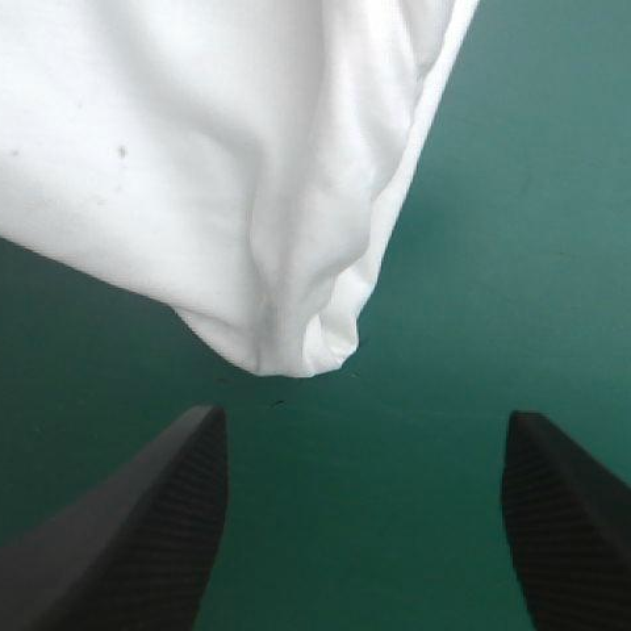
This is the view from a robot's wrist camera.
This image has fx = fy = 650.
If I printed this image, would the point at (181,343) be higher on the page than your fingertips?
yes

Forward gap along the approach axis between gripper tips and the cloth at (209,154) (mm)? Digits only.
82

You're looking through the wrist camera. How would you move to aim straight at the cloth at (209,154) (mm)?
44 to the left and 43 up

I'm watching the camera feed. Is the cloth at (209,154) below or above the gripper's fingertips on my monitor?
above

